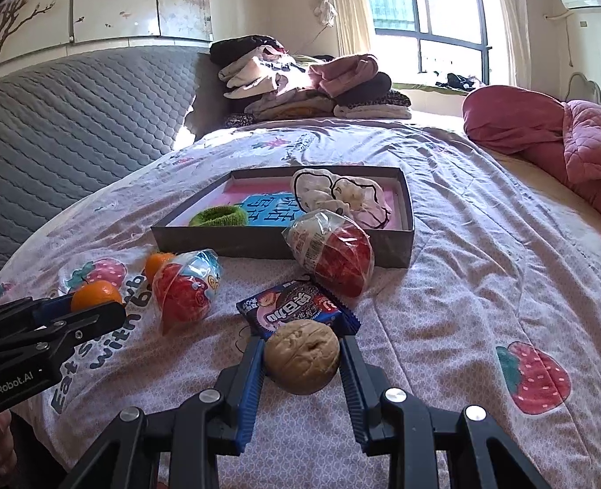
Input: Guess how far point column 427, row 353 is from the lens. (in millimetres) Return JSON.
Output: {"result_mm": 154}
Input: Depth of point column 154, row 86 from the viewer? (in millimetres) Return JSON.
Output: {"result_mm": 920}
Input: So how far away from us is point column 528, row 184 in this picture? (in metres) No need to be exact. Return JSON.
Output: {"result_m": 0.43}
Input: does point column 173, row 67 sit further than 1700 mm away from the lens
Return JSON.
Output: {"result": false}
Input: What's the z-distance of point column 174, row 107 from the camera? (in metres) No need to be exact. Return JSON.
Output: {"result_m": 1.05}
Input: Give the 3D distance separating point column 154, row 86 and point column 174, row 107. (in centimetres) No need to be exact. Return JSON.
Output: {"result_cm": 16}
